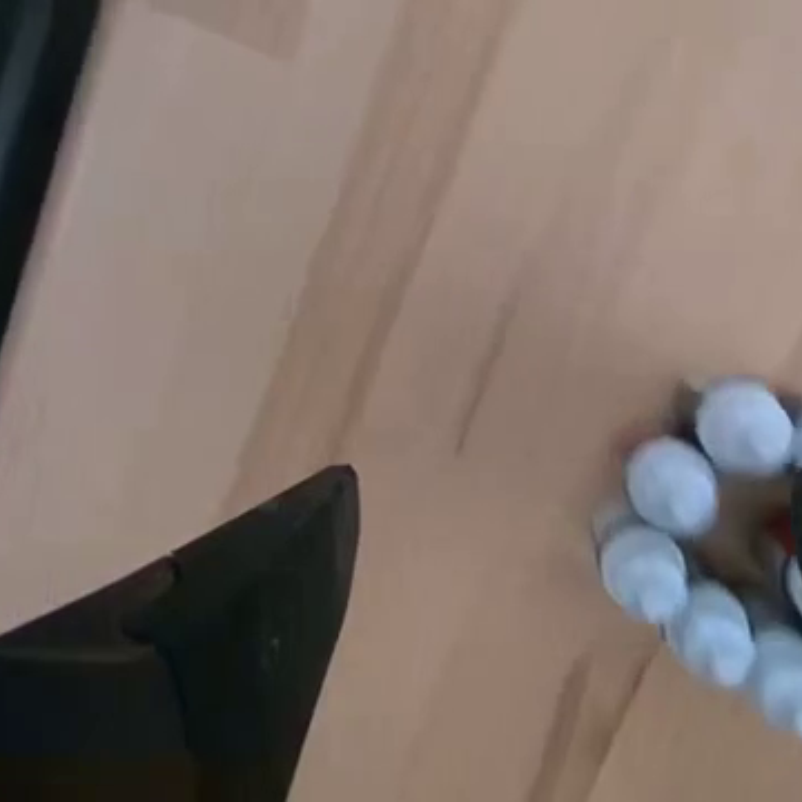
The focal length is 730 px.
the on-screen vertical direction for getting the tiny white-capped bottle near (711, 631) to the white cylinder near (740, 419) is up
The direction the white cylinder must move sideways to be horizontally centred in the image is left.
